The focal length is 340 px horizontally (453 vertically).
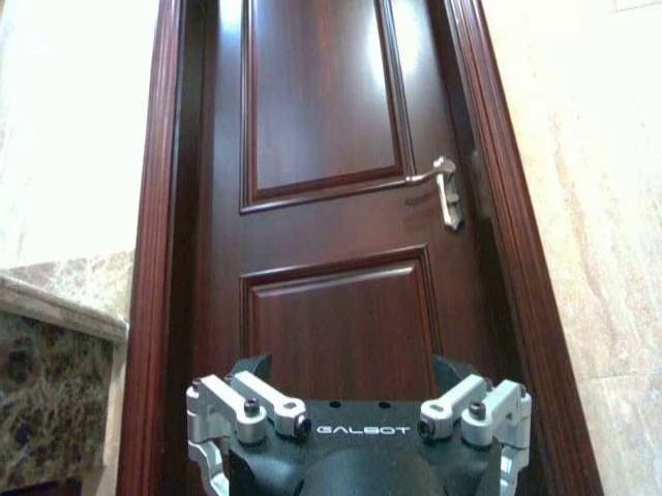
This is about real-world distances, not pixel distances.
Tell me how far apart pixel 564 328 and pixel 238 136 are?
2.653 feet

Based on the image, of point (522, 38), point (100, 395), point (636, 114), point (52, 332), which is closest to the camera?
point (52, 332)

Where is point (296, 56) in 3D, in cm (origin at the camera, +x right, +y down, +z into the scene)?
(-11.3, -41.6, 95.4)

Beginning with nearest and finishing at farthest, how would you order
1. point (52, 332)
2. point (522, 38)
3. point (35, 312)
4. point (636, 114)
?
point (35, 312), point (52, 332), point (636, 114), point (522, 38)

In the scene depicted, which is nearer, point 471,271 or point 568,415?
point 568,415

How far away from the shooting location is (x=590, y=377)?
1.885 feet

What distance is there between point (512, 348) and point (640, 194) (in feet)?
1.133

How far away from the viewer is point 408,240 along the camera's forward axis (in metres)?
0.775

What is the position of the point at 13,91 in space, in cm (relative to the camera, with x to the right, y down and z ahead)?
(-84.4, -31.3, 87.6)

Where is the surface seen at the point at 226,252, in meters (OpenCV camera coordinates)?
(-0.267, 0.003, 0.813)

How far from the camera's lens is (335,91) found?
90.8 centimetres

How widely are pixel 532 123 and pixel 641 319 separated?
344mm

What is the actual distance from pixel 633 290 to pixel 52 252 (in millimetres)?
1171

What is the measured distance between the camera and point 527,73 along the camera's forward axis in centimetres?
75.0

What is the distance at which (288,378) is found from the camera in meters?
0.721

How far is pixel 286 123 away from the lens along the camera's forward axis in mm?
896

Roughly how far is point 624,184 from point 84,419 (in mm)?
1055

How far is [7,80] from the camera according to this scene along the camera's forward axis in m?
0.865

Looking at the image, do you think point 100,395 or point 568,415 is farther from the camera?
point 100,395

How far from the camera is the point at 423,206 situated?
793 mm

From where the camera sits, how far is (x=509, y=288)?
630 mm

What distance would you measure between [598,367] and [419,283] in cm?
33.2

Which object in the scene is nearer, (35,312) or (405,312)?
(35,312)
